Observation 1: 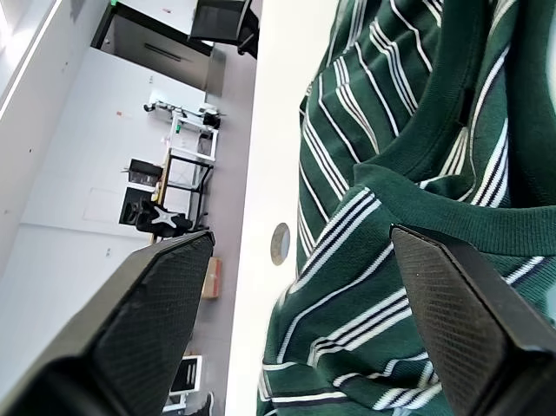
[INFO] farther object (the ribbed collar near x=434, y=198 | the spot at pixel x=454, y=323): The ribbed collar near x=434, y=198.
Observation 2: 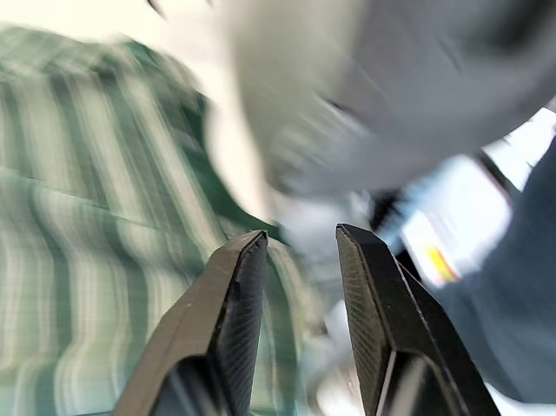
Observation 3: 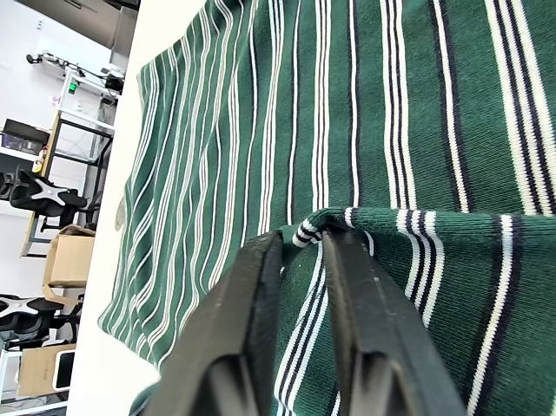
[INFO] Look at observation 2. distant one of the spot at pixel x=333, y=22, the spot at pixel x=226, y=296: The spot at pixel x=333, y=22.
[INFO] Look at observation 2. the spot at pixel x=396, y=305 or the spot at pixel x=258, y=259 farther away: The spot at pixel x=258, y=259.
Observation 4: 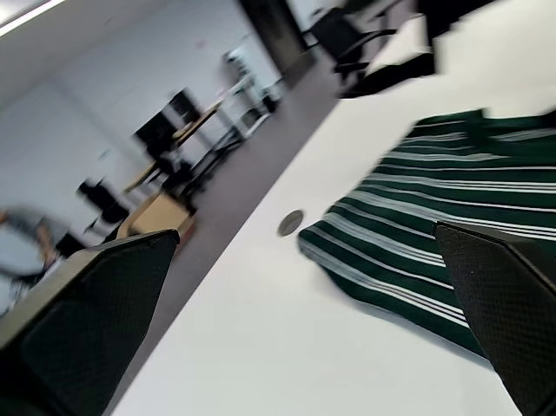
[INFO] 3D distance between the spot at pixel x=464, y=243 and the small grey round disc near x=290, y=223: 35 cm.
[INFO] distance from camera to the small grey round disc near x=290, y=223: 42 cm.
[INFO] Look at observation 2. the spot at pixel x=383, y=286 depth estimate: 6 cm.
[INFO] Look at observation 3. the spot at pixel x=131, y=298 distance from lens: 28 cm.
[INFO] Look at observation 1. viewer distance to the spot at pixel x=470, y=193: 12 cm.
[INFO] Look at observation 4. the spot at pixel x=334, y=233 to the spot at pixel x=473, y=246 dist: 26 cm.
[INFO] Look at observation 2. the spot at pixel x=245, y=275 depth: 7 cm.
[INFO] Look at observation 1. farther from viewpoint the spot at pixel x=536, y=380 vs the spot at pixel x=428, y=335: The spot at pixel x=428, y=335.
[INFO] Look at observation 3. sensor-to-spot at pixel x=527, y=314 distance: 7 cm.
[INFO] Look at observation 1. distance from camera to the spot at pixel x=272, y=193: 37 cm.
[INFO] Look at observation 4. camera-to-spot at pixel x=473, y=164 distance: 30 cm.
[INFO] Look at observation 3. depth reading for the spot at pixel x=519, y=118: 8 cm.
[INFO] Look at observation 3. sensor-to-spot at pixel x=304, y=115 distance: 14 cm.
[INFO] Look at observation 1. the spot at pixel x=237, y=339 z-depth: 38 cm.
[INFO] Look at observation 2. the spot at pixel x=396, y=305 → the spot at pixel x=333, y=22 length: 11 cm.
